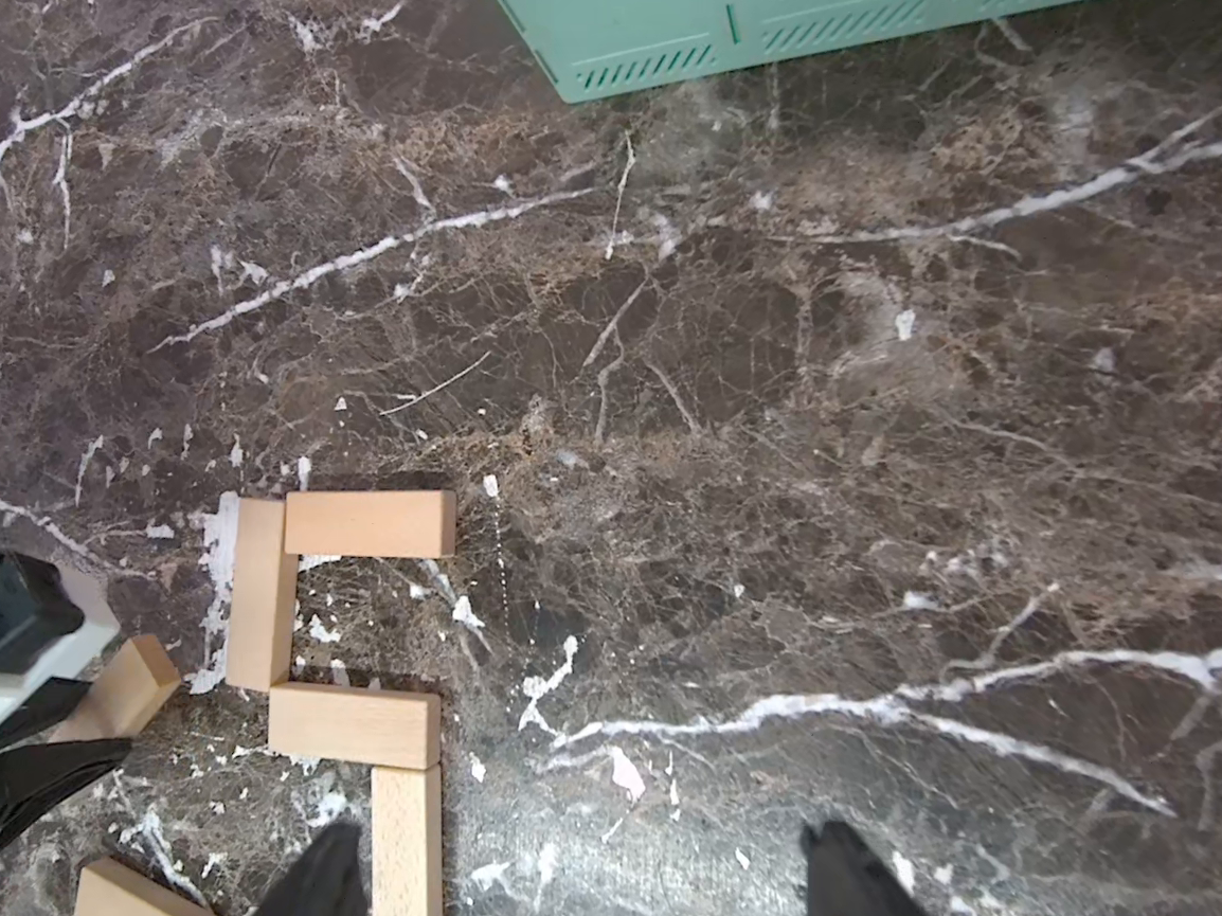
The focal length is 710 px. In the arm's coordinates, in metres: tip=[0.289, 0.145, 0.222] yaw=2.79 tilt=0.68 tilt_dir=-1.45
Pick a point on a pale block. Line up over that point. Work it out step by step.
Pale block: pixel (344, 724)
Spot straight below the gripper: (760, 662)
Error right in the picture ≈ -0.193 m
Error up in the picture ≈ -0.035 m
Picture right, in the arm's axes = (cos(yaw), sin(yaw)) = (cos(2.79), sin(2.79)) = (-0.939, 0.344)
Picture up, in the arm's axes = (-sin(yaw), cos(yaw)) = (-0.344, -0.939)
Move = error right × picture right + error up × picture up = -0.193 × (-0.939, 0.344) + (-0.035) × (-0.344, -0.939) = (0.193, -0.034) m
New position = tip + move = (0.289, 0.145) + (0.193, -0.034) = (0.482, 0.111) m
Distance to move = √(0.193² + (-0.034)²) = 0.196 m
Lined up before moving (within 0.02 m)? 0.196 ≥ 0.02, so no
